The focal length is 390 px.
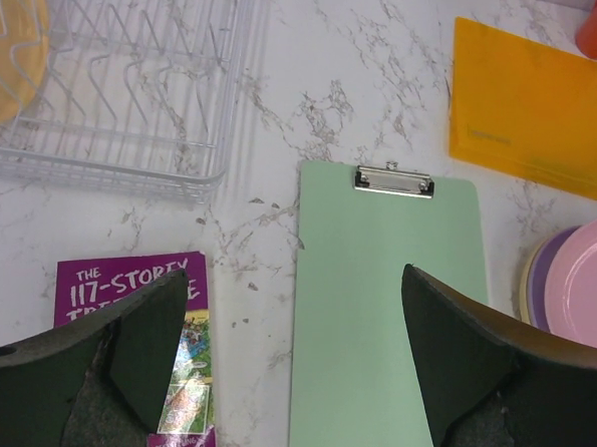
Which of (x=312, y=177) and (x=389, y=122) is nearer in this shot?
(x=312, y=177)

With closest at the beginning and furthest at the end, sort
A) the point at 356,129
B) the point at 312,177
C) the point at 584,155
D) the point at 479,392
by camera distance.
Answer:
1. the point at 479,392
2. the point at 312,177
3. the point at 356,129
4. the point at 584,155

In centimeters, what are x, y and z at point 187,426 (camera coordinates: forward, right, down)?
(31.7, -9.1, 16.6)

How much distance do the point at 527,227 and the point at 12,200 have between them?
0.564m

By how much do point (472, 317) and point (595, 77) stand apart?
0.676 metres

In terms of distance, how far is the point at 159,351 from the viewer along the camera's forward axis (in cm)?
11.7

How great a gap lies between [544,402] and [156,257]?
0.338 m

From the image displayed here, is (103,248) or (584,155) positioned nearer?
(103,248)

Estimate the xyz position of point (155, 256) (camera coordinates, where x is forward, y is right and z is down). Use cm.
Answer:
(35.5, -13.0, 3.0)

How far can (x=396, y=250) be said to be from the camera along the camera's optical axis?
1.412 feet

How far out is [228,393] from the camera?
355 mm

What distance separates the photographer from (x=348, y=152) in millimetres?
462

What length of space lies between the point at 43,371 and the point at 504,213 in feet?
1.663

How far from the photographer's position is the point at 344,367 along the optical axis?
381 millimetres

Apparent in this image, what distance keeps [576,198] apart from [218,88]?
1.552ft

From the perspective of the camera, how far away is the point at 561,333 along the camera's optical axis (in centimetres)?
41.0

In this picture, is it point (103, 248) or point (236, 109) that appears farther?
point (236, 109)

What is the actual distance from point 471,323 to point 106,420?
85 millimetres

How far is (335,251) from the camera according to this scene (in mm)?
416

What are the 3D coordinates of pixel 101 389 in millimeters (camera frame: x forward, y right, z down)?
(84, -43, 36)

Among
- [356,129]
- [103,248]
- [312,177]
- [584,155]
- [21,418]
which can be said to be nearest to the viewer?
[21,418]

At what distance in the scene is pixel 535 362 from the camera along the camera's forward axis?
0.065 m

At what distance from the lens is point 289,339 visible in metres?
0.381
